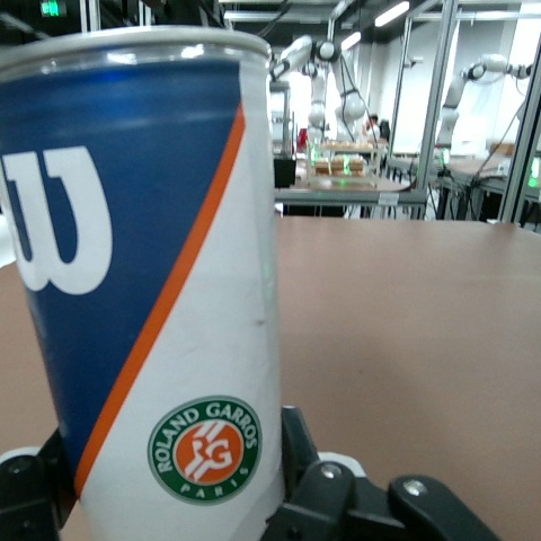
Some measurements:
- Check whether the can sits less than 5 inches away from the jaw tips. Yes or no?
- yes
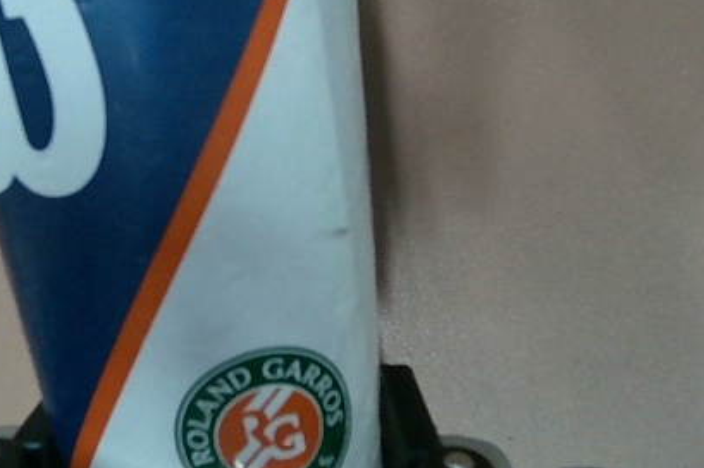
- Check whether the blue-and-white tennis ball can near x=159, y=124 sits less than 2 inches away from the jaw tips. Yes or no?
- no
